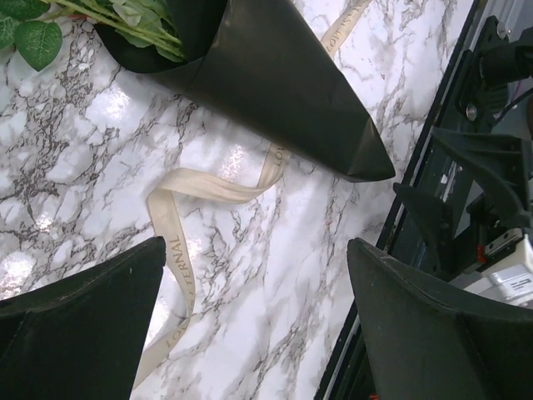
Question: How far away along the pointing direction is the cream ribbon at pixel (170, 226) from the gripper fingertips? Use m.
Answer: about 0.104 metres

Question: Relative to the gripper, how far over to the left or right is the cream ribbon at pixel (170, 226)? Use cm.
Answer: left 8.9 centimetres

